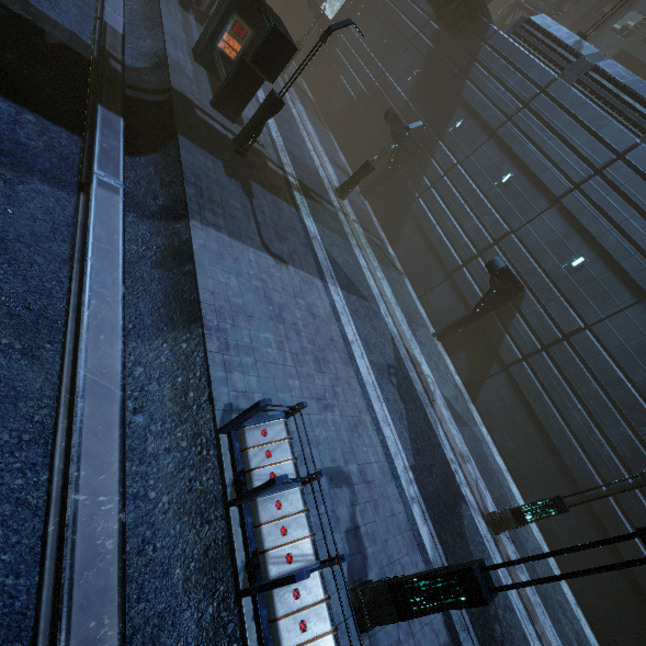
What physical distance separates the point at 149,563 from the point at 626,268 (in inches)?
739

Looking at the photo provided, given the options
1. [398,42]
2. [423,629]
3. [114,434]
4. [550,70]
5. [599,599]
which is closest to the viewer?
[114,434]

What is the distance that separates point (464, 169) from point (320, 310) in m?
15.7

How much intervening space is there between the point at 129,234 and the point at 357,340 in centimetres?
727

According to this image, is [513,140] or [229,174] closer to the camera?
[229,174]

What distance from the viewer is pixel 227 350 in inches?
293

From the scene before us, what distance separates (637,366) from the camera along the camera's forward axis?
535 inches

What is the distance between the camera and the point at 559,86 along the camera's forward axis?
18.0m

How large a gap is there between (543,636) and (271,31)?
20.9 metres

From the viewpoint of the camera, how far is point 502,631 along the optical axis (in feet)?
28.9

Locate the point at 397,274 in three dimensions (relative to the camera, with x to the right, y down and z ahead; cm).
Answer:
(438, -280, 2047)

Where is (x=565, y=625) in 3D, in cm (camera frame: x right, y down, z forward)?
(819, 1023, 1141)

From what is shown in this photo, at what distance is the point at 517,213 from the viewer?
715 inches

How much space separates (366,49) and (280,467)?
3426 centimetres

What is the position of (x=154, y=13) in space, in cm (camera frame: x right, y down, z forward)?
(-754, -1384, 1624)

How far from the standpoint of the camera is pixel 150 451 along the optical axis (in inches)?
239

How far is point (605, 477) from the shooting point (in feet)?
43.6

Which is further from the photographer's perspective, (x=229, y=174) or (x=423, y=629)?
(x=229, y=174)

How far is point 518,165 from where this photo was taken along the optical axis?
18713 mm

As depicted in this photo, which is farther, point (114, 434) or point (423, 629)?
point (423, 629)

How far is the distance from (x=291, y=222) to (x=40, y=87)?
7.73 metres

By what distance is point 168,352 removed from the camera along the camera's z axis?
283 inches

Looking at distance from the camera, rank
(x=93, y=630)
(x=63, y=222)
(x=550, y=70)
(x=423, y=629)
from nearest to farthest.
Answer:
(x=93, y=630)
(x=423, y=629)
(x=63, y=222)
(x=550, y=70)
